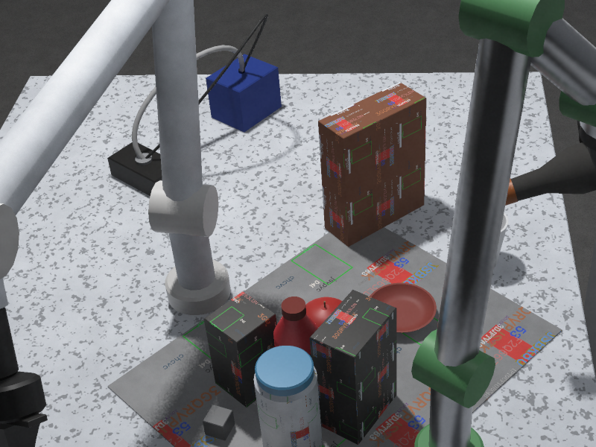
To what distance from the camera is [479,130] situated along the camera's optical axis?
913 mm

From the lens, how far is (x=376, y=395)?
4.039ft

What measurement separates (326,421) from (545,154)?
2.242 feet

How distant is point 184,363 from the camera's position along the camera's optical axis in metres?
1.360

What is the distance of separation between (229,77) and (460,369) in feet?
2.860

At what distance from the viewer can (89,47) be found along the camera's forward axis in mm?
1069

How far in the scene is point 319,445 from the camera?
3.992 ft

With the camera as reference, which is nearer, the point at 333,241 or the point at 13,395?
the point at 13,395

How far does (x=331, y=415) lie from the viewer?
48.48 inches

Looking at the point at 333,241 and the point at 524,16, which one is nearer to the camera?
the point at 524,16

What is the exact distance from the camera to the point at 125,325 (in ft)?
4.683

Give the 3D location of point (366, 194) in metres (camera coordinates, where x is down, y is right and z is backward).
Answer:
(-0.043, 0.104, -1.487)

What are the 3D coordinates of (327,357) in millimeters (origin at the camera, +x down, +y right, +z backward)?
(159, 35, -1164)

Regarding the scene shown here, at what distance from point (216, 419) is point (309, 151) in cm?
62.2

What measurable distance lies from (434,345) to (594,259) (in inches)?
46.26

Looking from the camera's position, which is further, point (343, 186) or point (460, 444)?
point (343, 186)

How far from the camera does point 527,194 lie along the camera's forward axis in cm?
119.4
